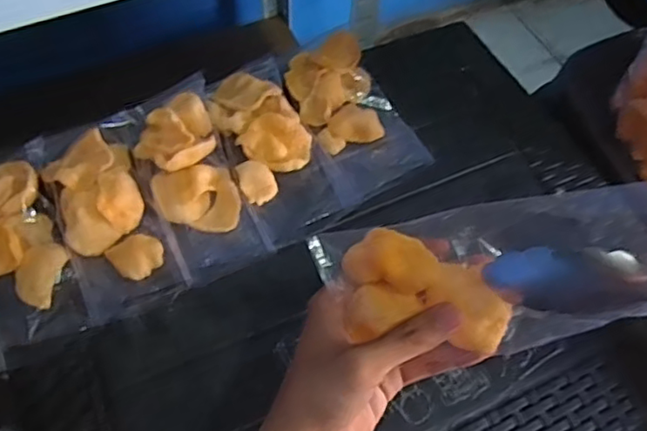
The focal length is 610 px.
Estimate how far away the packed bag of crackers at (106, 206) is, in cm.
53.8
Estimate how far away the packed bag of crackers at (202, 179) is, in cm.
55.5
